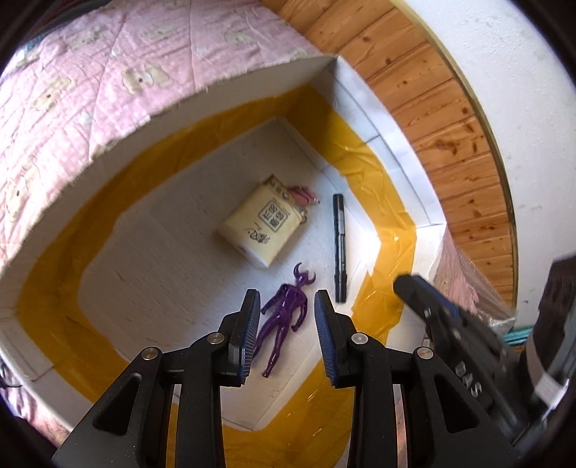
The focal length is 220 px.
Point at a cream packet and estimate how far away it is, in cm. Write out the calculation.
Pixel: (260, 224)
Edge pixels: (239, 251), (291, 193)
Size in pixels = √((291 - 239)² + (251 - 193)²) = 78 px
Actual size ≈ 7.3 cm
Distance = focal length · actual size / size in pixels = 220 · 7.3 / 78 = 20.6 cm
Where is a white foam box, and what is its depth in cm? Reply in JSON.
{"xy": [359, 94], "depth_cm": 17.2}
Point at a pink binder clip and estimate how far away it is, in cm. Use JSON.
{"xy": [304, 194], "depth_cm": 24.9}
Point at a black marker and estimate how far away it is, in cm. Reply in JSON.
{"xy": [338, 245], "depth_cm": 26.0}
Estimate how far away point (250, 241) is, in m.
0.184
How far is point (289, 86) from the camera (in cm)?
16.8
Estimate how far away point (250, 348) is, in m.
0.078
